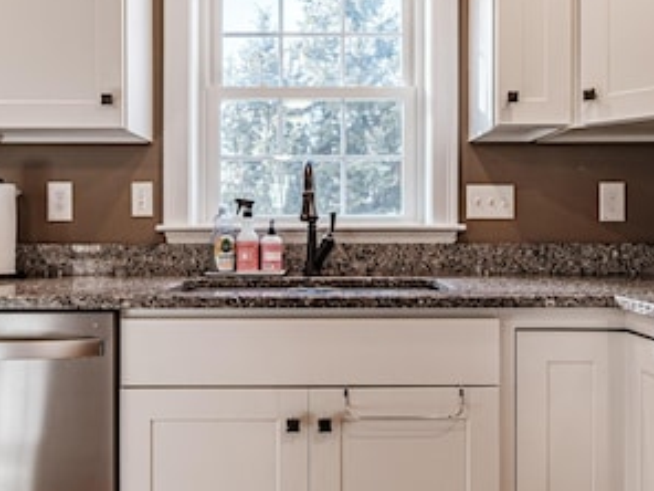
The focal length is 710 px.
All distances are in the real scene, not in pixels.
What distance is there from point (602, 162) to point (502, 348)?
94 centimetres

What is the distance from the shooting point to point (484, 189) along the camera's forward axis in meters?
2.45

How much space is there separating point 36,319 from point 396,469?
0.97 metres

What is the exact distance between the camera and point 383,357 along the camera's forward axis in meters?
1.80

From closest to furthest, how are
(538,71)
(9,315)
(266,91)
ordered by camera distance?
(9,315) → (538,71) → (266,91)

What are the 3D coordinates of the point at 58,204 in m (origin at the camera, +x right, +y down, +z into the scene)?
(-0.91, -0.14, 2.39)

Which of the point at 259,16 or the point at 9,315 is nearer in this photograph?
the point at 9,315

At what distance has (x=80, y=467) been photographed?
177 centimetres

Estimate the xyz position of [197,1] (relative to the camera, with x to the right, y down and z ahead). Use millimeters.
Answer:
(-460, -867, 2475)

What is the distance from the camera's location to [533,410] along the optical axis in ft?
6.02

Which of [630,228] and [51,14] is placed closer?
[51,14]

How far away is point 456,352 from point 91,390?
91cm

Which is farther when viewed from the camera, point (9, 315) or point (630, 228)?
point (630, 228)

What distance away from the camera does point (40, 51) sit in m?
2.03

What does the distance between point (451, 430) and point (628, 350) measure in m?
0.48

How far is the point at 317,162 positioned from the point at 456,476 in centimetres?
120

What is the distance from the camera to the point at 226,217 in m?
2.36

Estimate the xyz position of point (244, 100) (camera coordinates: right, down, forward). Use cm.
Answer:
(-30, -52, 253)

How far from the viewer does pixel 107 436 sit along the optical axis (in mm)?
1776

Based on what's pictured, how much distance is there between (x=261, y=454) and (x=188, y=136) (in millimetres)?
1127

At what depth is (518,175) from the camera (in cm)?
245

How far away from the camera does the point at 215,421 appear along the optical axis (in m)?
1.80

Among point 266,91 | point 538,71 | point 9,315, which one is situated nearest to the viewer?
point 9,315
